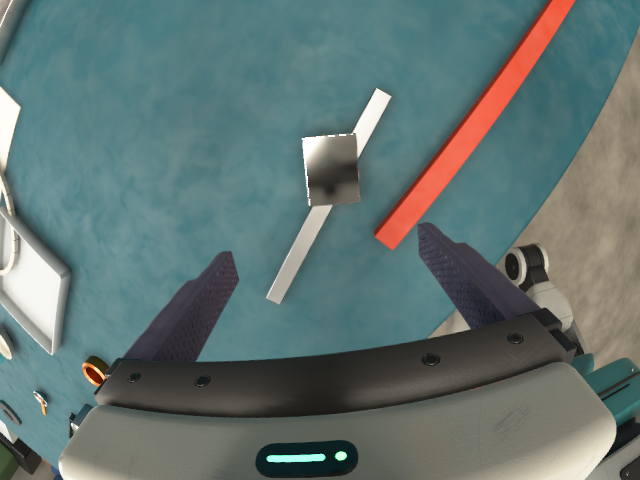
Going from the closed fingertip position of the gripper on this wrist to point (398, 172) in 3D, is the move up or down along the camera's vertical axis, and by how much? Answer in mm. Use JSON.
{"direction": "up", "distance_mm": 89}

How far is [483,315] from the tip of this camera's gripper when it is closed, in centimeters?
12.0

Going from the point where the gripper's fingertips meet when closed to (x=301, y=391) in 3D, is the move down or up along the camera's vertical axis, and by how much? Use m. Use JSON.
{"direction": "down", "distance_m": 0.026}

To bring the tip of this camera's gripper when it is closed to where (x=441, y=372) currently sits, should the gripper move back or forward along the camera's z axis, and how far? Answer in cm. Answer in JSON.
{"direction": "back", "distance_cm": 14.6}

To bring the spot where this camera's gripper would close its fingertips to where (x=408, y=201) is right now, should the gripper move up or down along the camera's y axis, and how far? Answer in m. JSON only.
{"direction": "up", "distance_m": 0.054}

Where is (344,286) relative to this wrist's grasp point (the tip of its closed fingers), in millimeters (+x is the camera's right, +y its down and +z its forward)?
(29, 52, 192)

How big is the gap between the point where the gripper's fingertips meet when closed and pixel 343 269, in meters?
0.188

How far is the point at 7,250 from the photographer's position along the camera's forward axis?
400 mm

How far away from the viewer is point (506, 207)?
358mm

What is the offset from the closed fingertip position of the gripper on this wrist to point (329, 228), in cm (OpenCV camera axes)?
(0.8, -2.3, 16.6)

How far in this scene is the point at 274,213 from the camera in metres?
0.370

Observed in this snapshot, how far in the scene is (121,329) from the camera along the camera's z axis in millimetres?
443

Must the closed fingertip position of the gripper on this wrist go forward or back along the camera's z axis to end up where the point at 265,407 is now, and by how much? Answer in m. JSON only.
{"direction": "back", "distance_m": 0.147}

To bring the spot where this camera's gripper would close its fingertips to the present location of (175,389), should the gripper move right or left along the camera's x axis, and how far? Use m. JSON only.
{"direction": "left", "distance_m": 0.042}

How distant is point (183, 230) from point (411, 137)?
1.024 feet

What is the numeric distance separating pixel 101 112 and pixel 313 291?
0.394 meters

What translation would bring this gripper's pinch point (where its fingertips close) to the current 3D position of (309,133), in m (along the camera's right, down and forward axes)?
(-0.016, -0.132, 0.130)

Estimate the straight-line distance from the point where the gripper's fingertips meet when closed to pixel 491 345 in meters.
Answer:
0.149

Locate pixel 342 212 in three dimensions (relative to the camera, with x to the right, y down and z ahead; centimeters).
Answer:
(2.7, -3.3, 36.7)

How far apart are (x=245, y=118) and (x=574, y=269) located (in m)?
1.748
